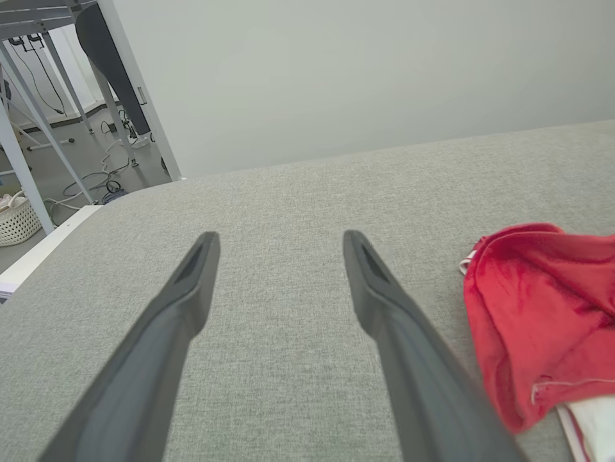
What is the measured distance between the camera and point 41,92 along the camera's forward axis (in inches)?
83.23

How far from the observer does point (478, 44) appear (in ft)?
1.823

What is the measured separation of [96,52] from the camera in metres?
1.122

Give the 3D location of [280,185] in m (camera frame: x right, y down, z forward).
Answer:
(-0.032, -0.056, 0.374)

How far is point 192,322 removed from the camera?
0.077 meters

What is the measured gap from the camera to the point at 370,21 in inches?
20.81

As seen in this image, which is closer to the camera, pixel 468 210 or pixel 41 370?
pixel 41 370

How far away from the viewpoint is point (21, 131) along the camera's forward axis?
196.1 cm

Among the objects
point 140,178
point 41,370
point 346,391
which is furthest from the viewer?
point 140,178

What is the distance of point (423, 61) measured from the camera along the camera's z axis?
1.875 ft

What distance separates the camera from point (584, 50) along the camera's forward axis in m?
0.563

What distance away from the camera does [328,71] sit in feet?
1.898

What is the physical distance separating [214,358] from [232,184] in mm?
251

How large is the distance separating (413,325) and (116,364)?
64mm

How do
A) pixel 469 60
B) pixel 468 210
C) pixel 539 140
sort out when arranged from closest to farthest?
pixel 468 210 → pixel 539 140 → pixel 469 60

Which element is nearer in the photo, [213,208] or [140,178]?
[213,208]

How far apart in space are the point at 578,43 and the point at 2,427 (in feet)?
2.933

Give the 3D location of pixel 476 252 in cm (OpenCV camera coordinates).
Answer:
(10.7, 1.3, 21.1)

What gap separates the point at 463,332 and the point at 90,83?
323.4 cm

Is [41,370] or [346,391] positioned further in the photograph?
[41,370]

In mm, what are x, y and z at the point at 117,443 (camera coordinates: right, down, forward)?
(-31, 35, 48)

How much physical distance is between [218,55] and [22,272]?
0.659 m

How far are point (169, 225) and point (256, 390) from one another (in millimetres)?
223
